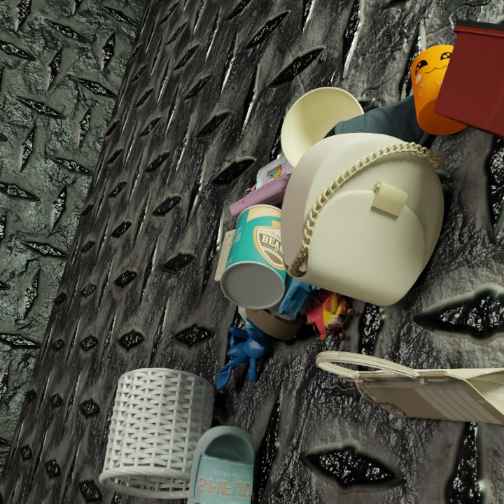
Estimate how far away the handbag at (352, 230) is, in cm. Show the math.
Opposite edges: (365, 132), (365, 302)
Real size ≈ 22.1 cm
Apparent size = 302 - 132 = 170 px
Focal length ≈ 640 px
Depth = focal length * real size / apparent size = 640 * 22.1 / 170 = 83.2 cm
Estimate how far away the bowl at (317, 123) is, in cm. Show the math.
Opposite edges: (282, 151), (353, 95)
Real size ≈ 15.3 cm
Apparent size = sqrt((353 - 282)^2 + (151 - 95)^2) = 90 px
Depth = focal length * real size / apparent size = 640 * 15.3 / 90 = 108.8 cm
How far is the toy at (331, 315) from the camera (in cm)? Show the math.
Opposite edges: (346, 300), (319, 339)
Real size ≈ 7.2 cm
Apparent size = sqrt((346 - 319)^2 + (339 - 300)^2) = 47 px
Depth = focal length * real size / apparent size = 640 * 7.2 / 47 = 98.0 cm
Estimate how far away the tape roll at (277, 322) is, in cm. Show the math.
Opposite edges: (243, 314), (301, 326)
Real size ≈ 9.8 cm
Apparent size = sqrt((301 - 243)^2 + (326 - 314)^2) = 59 px
Depth = focal length * real size / apparent size = 640 * 9.8 / 59 = 106.3 cm
